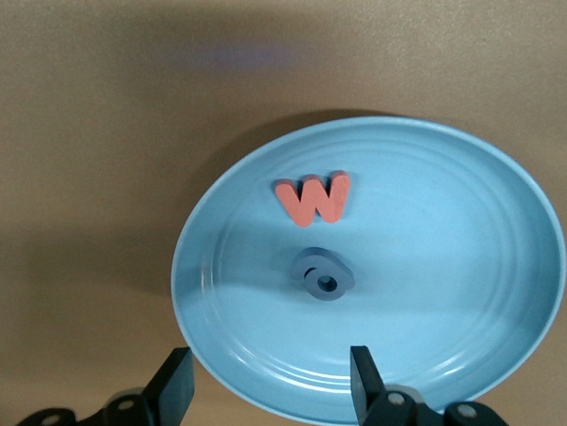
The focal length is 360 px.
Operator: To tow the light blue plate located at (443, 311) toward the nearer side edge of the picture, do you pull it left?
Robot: No.
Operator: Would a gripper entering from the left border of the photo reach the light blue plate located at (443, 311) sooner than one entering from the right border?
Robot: No.
